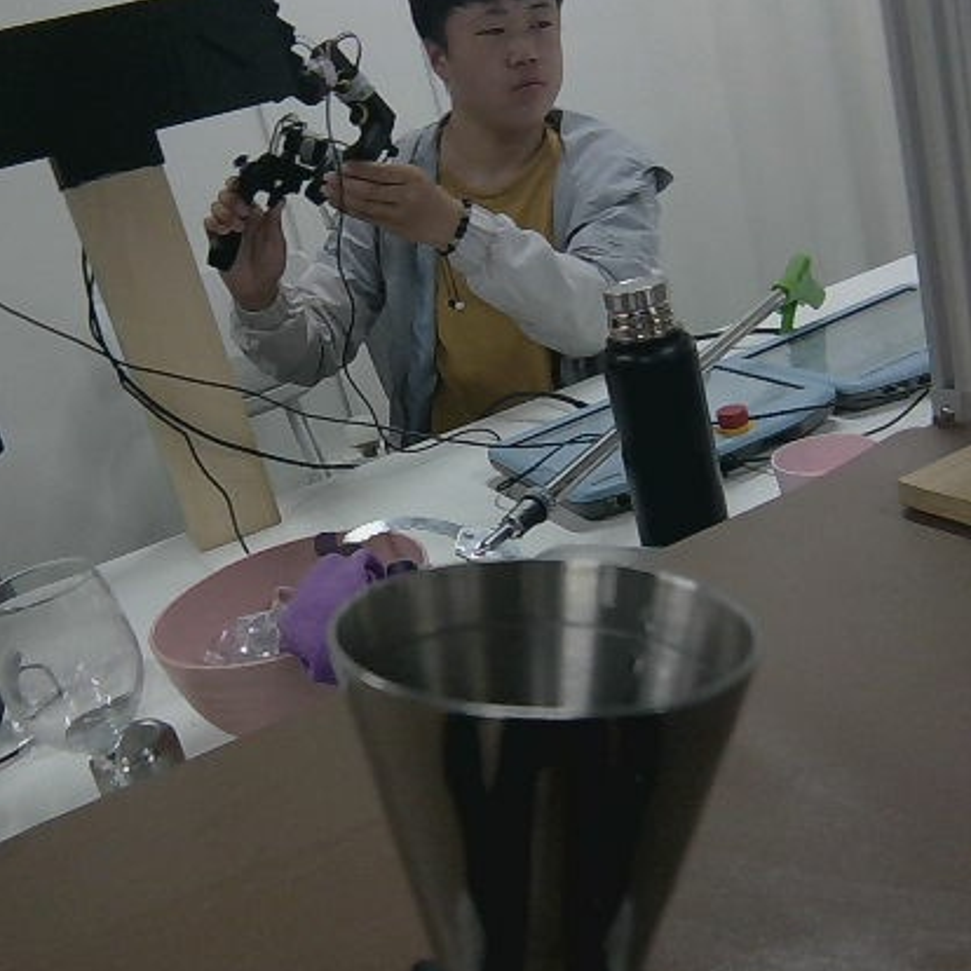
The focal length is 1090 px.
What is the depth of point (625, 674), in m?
0.153
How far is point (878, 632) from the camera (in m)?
0.514
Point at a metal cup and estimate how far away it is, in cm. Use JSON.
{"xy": [627, 674], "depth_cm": 15.3}
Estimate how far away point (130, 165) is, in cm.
106.5
